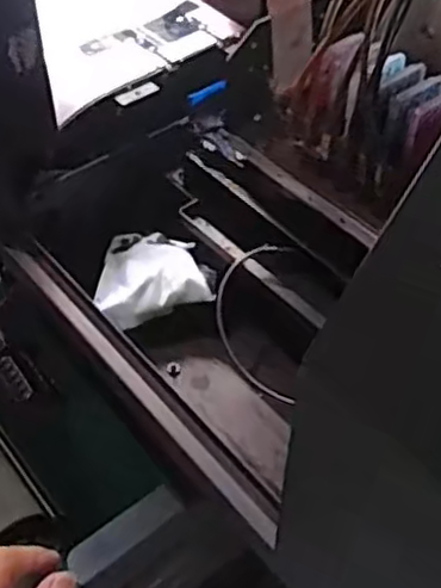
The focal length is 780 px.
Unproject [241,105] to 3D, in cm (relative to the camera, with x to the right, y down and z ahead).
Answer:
(1.1, -10.9, 45.1)

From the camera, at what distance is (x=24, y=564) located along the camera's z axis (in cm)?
42.2

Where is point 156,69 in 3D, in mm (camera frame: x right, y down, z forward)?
(-44, -152, 523)

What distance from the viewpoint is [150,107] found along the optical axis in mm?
532

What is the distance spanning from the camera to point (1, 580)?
0.404 metres

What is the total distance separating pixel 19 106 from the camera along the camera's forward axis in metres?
0.452

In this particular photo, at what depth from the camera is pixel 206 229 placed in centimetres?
51.4

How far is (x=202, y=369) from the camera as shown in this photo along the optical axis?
1.696 feet

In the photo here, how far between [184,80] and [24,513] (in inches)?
21.96

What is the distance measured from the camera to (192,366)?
20.31 inches

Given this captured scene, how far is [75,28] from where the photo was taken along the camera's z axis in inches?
21.85

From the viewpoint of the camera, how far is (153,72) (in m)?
0.520

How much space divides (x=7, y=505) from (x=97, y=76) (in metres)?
0.537

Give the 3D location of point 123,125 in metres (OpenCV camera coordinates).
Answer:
(-0.067, -0.115, 0.527)

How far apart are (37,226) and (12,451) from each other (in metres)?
0.426
